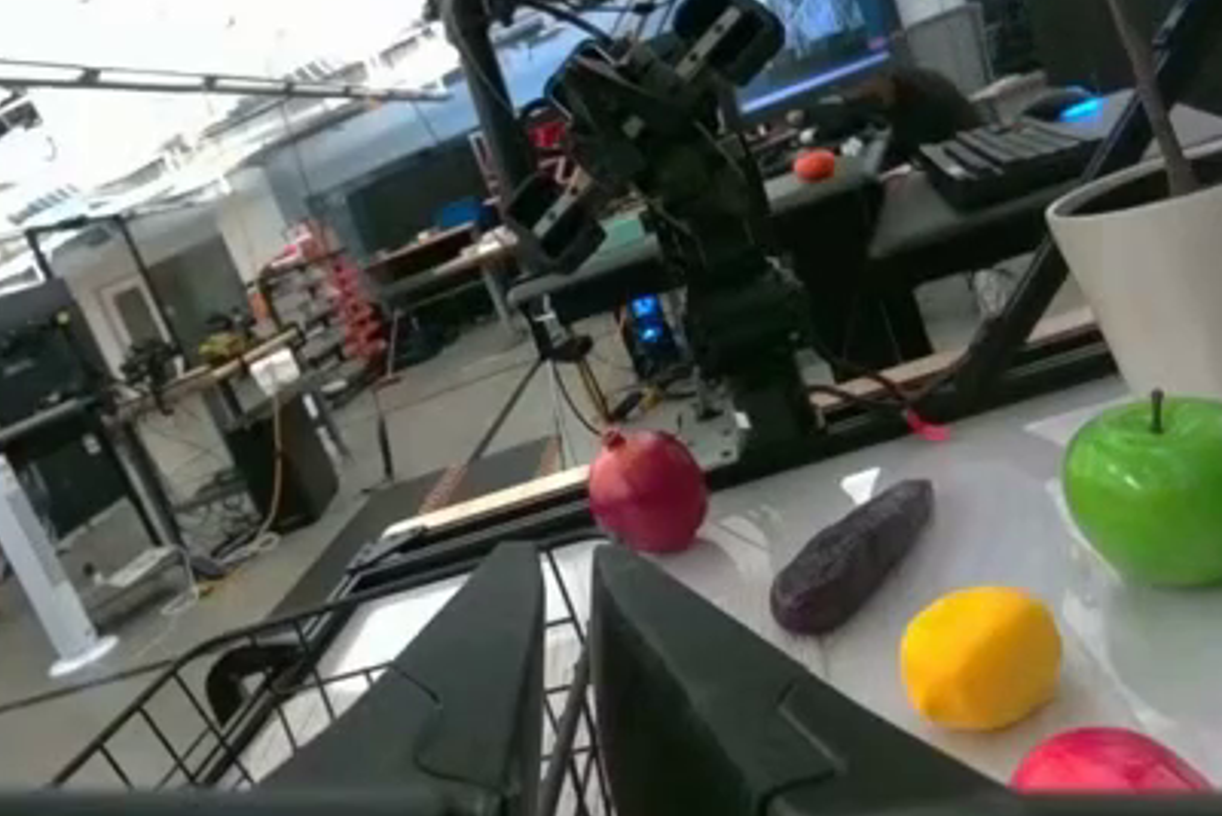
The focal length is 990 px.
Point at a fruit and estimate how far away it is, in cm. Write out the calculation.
Position in the image: (1177, 478)
Edge pixels: (1176, 398), (1176, 585)
Size in the image = 585 − 398 = 187 px
True size ≈ 6.5 cm
Distance = focal length × true size / size in the image = 990 × 6.5 / 187 = 34.4 cm
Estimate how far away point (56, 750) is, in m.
2.926
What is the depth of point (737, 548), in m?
0.509
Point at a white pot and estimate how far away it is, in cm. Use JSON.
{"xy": [1211, 270], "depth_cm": 39.1}
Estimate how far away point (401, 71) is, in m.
4.690
